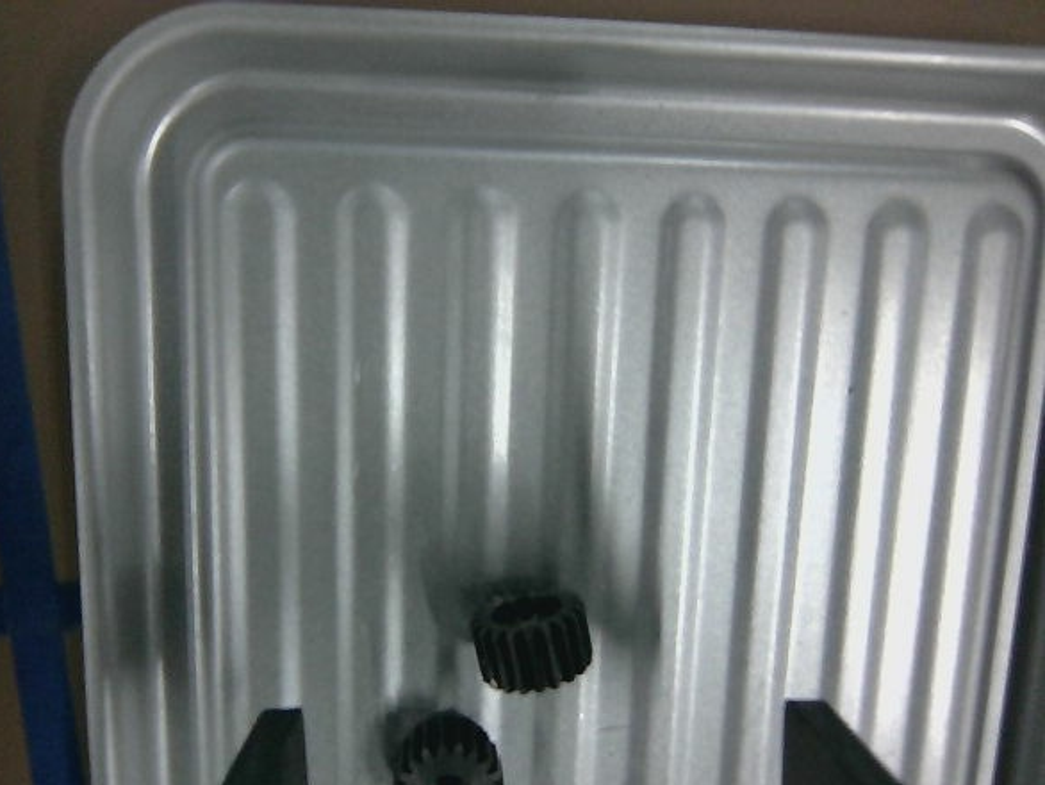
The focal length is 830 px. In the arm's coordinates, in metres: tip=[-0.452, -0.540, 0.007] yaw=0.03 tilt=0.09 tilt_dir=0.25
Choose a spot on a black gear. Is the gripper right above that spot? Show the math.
Black gear: at (526, 639)
Going straight down, the gripper lands at: (527, 695)
Offset right in the image ≈ -0.002 m
Offset up in the image ≈ 0.019 m
Image right, in the arm's axes = (cos(yaw), sin(yaw)) = (cos(0.03), sin(0.03)) = (1.000, 0.030)
Image up, in the arm's axes = (-sin(yaw), cos(yaw)) = (-0.030, 1.000)
Move = offset right * image right + offset up * image up = -0.002 * (1.000, 0.030) + 0.019 * (-0.030, 1.000) = (-0.003, 0.019) m
Goal = tip + move = (-0.452, -0.540) + (-0.003, 0.019) = (-0.455, -0.521) m
Length of the move = sqrt((-0.003)^2 + 0.019^2) = 0.019 m
Lined up (within 0.02 m)? 0.019 < 0.02, so yes
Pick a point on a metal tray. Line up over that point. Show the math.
Metal tray: at (903, 355)
Going straight down, the gripper lands at: (527, 695)
Offset right in the image ≈ 0.079 m
Offset up in the image ≈ 0.070 m
Image right, in the arm's axes = (cos(yaw), sin(yaw)) = (cos(0.03), sin(0.03)) = (1.000, 0.030)
Image up, in the arm's axes = (-sin(yaw), cos(yaw)) = (-0.030, 1.000)
Move = offset right * image right + offset up * image up = 0.079 * (1.000, 0.030) + 0.070 * (-0.030, 1.000) = (0.077, 0.072) m
Goal = tip + move = (-0.452, -0.540) + (0.077, 0.072) = (-0.375, -0.468) m
Length of the move = sqrt(0.077^2 + 0.072^2) = 0.105 m
Lined up to begin with (within 0.02 m)? 0.105 >= 0.02, so no
